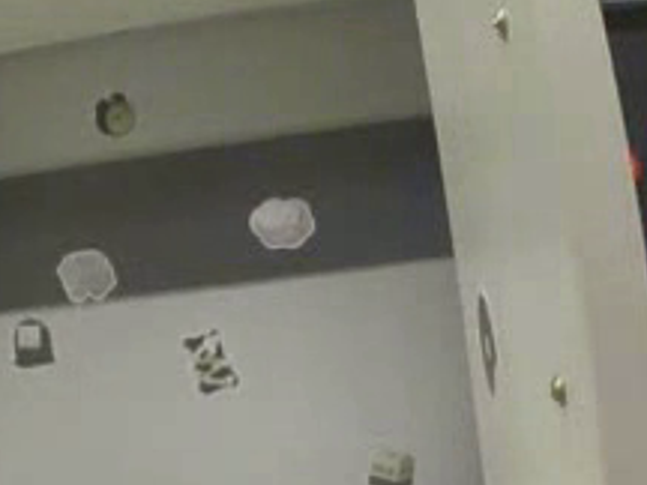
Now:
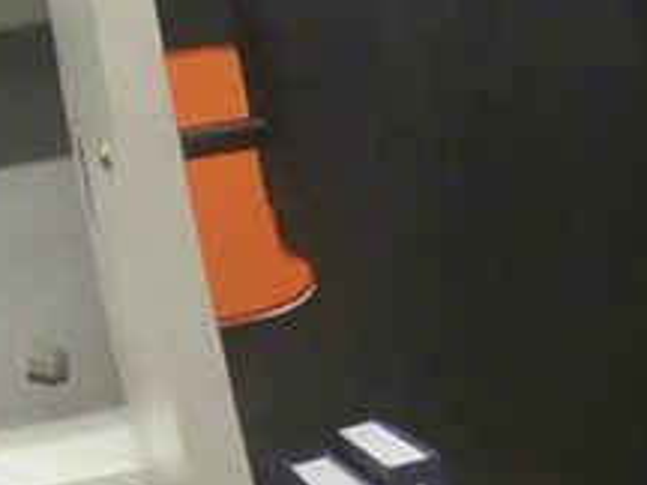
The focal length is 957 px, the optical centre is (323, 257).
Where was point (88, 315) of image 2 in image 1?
[447, 424]
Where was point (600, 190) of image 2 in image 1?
out of view
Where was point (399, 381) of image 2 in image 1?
out of view
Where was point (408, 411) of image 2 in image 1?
out of view
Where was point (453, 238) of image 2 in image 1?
out of view
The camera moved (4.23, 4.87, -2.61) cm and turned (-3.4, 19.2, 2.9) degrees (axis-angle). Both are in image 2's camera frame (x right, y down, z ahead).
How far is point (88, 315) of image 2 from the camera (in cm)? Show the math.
In image 1: (447, 424)
Lens distortion: too large to triangulate
Estimated depth ≈ 72.4 cm
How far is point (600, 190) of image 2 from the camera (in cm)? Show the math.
In image 1: out of view, so can't triangulate
Estimated depth ≈ 100.8 cm
